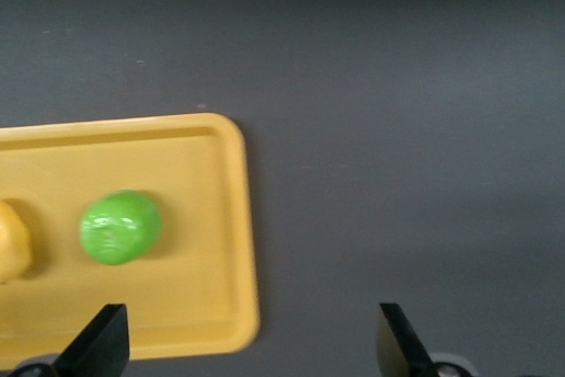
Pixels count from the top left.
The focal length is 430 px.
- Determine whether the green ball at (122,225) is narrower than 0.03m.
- no
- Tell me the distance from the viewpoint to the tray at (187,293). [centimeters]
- 47.4cm
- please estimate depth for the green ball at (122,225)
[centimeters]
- 40.9cm
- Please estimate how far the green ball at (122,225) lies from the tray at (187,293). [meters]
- 0.118m
